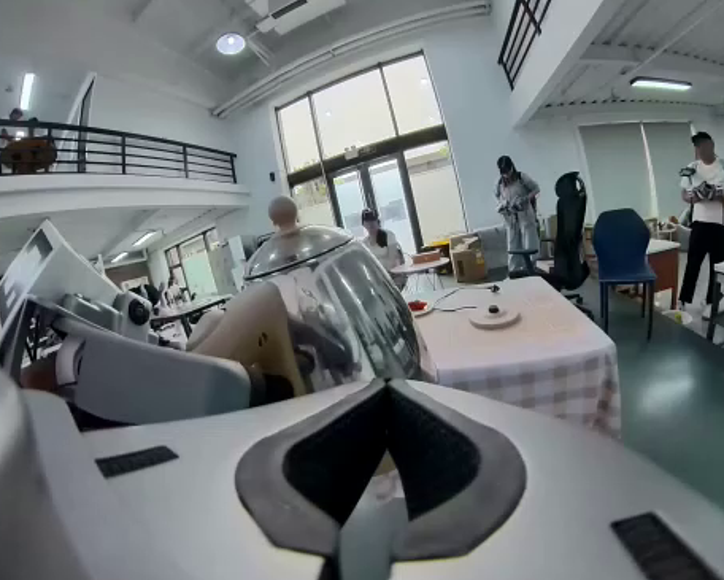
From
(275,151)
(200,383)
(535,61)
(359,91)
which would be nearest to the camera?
(200,383)

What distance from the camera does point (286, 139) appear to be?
4.738 m

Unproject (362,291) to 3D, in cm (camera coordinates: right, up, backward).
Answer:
(0.0, -0.1, -15.3)

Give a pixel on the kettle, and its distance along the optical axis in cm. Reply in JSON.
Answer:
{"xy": [327, 291], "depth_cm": 14.7}

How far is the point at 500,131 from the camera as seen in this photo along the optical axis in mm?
3194

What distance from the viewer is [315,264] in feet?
0.493

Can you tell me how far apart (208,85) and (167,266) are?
5.067 metres

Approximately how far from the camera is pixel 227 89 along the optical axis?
4264 mm

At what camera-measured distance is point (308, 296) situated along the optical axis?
145 mm

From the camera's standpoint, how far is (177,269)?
20.155 feet

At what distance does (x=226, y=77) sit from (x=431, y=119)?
16.502 ft

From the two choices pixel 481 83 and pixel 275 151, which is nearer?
pixel 481 83

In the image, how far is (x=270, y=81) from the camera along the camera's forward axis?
12.620 feet

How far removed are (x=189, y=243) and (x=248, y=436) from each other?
7.692 meters

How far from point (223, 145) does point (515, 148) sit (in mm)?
6245

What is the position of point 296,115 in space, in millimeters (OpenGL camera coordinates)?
(-1581, 3875, -4516)

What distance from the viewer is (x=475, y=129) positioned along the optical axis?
3.330 metres
